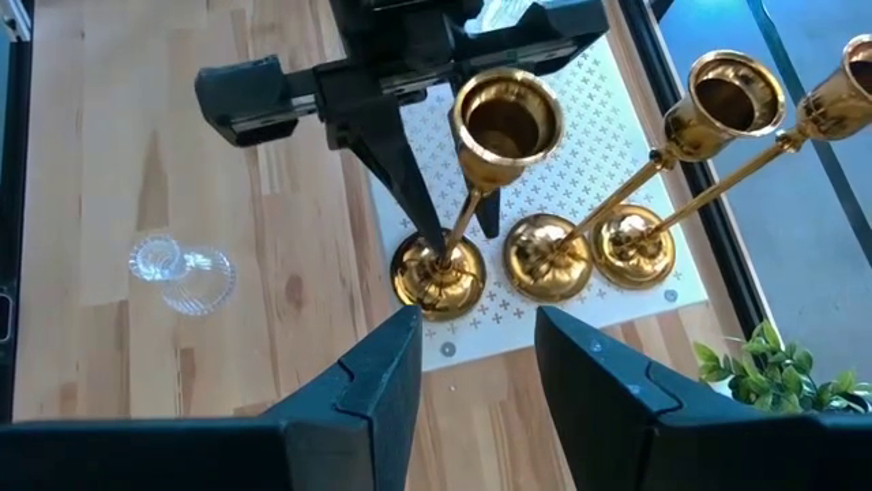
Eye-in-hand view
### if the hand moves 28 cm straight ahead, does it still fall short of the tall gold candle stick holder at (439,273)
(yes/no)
No

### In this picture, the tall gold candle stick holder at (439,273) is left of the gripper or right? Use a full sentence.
With respect to the fingers, the tall gold candle stick holder at (439,273) is located on the left.

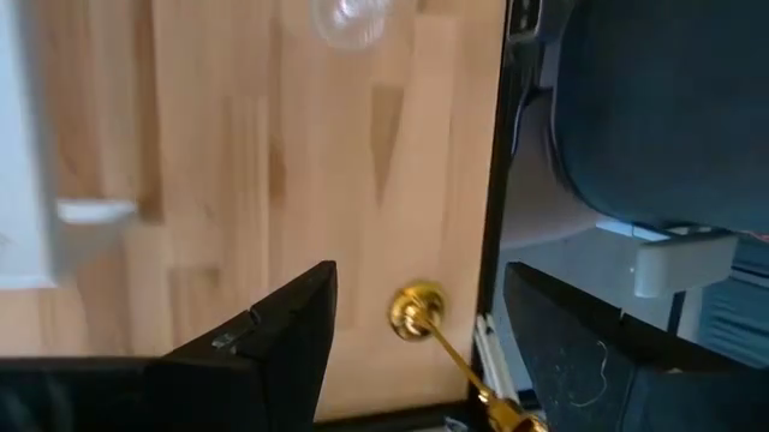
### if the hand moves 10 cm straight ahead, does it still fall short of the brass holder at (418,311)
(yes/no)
Yes

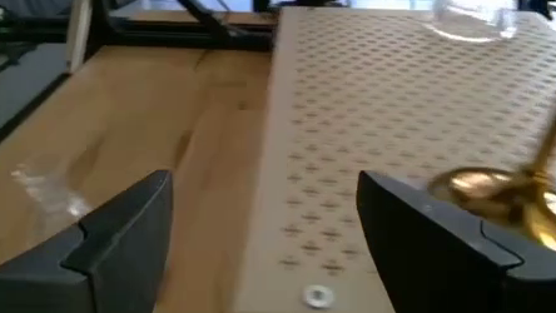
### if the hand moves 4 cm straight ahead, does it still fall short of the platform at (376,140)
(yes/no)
Yes

